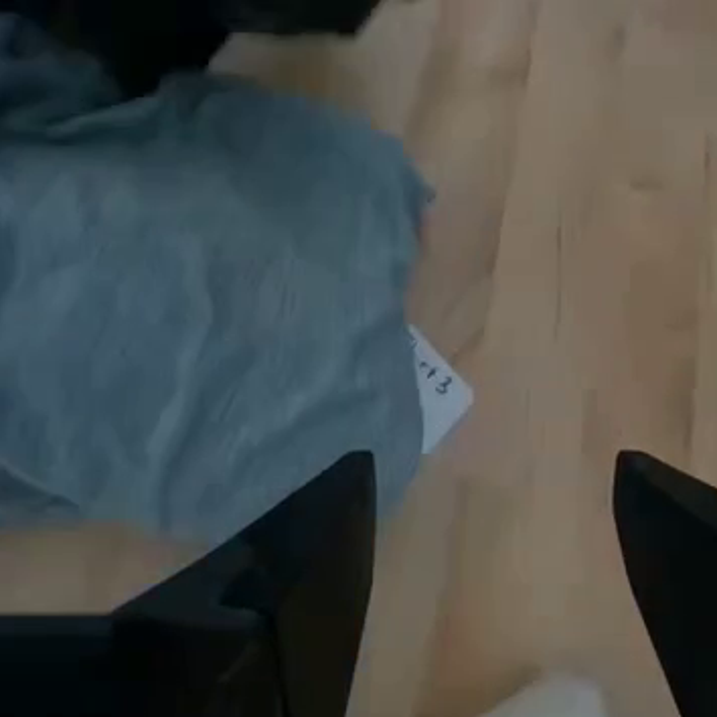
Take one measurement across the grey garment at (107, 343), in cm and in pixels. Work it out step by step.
Real size ≈ 15.6 cm
Edges: (107, 80), (107, 517)
Size in the image = 517 - 80 = 437 px
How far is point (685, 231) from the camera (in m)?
0.31
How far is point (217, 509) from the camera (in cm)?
22.1
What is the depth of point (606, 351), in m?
0.28
